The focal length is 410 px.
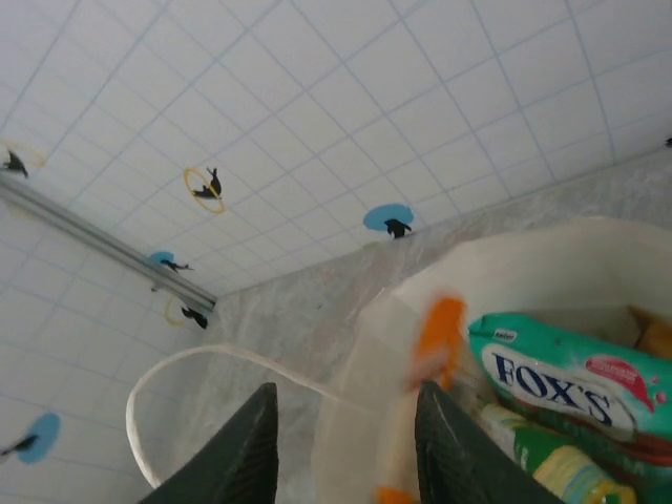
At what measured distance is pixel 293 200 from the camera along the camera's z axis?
68.3 cm

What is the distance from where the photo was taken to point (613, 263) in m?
0.20

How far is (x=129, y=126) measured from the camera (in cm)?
61.1

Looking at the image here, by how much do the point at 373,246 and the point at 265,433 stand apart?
0.67 meters

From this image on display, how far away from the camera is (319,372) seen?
62.7 cm

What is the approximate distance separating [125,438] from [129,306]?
0.889 feet

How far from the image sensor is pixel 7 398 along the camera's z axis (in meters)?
0.71

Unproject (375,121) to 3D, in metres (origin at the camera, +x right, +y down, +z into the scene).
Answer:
(0.045, -0.168, 0.527)

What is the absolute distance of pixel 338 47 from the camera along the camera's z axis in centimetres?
45.7

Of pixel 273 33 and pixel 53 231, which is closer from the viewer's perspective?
pixel 273 33

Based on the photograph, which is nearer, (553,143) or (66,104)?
(553,143)

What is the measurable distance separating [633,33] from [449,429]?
48.0 cm

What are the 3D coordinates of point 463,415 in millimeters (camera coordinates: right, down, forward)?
(22, 29, 74)

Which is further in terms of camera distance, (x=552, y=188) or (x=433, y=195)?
(x=433, y=195)

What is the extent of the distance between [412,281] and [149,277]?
0.85 meters

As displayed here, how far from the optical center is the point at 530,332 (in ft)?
0.82

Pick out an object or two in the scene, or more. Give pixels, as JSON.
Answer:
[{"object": "string handle", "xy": [223, 349]}]

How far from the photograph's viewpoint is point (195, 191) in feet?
2.33
